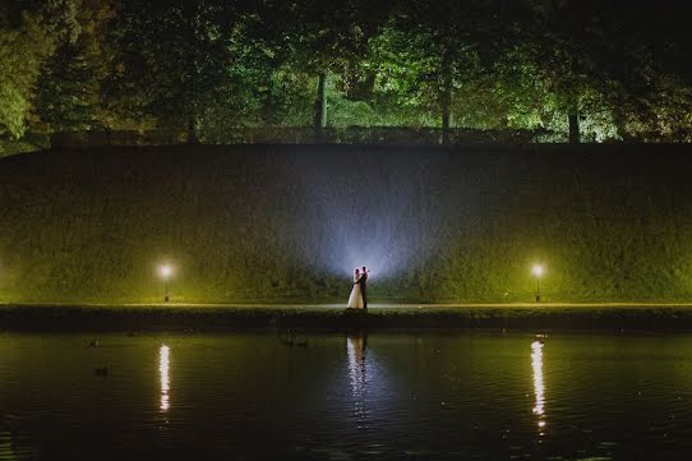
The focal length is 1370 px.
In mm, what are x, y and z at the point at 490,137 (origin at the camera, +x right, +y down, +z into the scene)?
(6577, -4230, 62160)

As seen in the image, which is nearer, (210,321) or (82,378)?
(82,378)

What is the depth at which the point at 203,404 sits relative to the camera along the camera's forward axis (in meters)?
27.0

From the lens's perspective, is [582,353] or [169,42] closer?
[582,353]

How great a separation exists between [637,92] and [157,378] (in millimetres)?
38844

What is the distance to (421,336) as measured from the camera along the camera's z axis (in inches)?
1627

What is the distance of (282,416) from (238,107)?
42.2 metres

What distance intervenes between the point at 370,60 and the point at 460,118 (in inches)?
238

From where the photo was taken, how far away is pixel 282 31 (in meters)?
66.2

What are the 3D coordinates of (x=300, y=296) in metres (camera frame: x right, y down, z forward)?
(-1.66, 2.43, 50.48)

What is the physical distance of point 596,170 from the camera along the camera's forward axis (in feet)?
186

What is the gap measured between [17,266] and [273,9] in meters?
20.5

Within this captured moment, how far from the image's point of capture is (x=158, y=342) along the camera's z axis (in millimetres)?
39587

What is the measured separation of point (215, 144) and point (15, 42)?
42.7ft

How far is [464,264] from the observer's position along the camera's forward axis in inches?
2042

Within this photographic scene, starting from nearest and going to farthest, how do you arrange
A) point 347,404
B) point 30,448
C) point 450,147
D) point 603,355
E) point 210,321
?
point 30,448, point 347,404, point 603,355, point 210,321, point 450,147

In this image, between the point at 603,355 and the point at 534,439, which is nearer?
the point at 534,439

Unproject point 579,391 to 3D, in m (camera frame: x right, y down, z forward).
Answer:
(4.86, 3.35, 28.64)

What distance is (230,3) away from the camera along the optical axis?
217 feet

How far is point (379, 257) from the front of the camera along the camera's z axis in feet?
174

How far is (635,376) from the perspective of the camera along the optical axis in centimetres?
3117

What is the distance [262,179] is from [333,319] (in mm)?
15458

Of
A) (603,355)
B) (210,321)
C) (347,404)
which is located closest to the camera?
(347,404)
